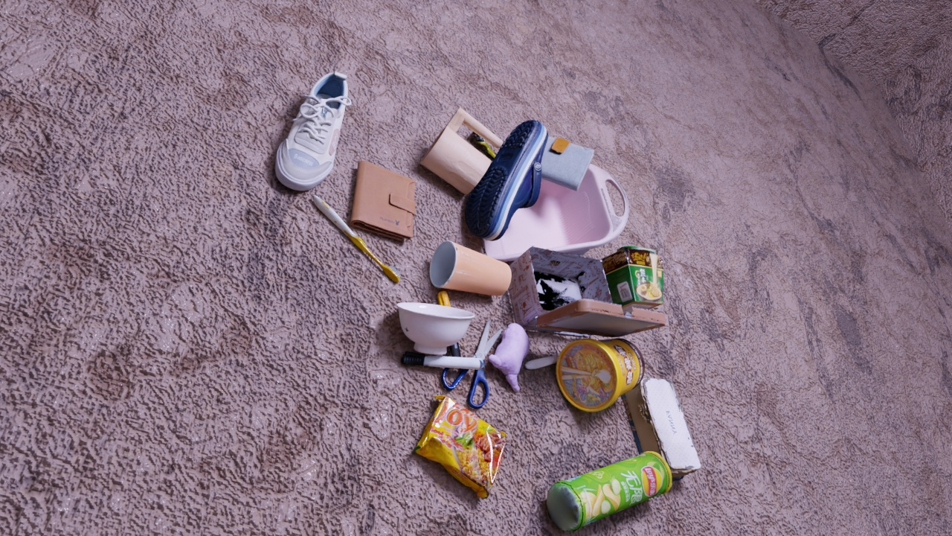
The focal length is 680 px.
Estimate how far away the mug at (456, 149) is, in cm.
124.5
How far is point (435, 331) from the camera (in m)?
0.99
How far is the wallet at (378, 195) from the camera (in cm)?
114.0
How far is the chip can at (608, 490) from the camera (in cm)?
104.1
